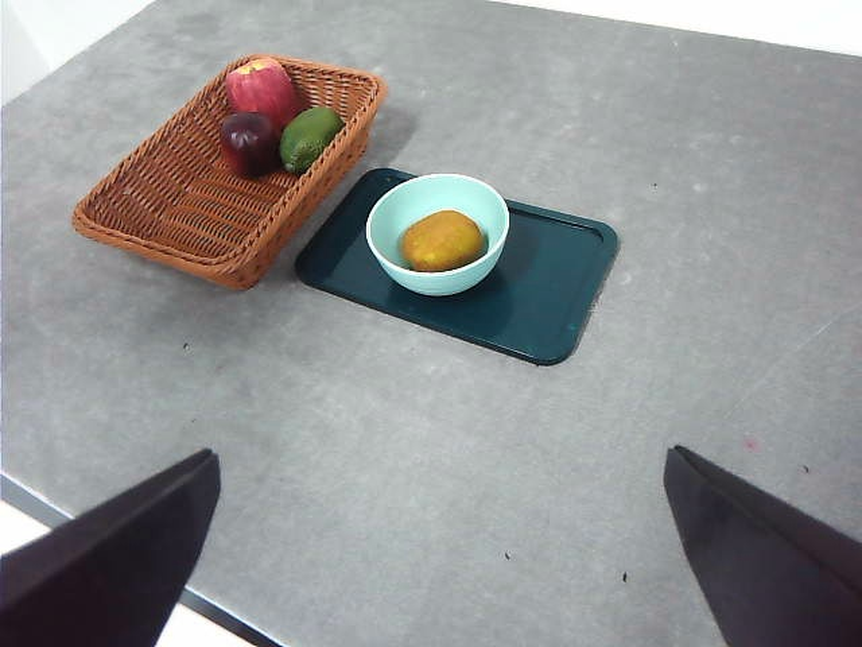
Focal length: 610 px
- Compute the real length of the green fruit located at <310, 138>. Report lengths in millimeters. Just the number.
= 74
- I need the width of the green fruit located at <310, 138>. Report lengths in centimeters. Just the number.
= 4.5
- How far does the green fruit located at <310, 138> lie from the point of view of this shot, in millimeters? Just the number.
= 590
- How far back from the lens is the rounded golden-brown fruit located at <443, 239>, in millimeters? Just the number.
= 508
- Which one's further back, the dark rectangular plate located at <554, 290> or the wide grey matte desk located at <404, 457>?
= dark rectangular plate
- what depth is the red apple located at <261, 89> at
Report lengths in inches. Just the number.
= 24.5
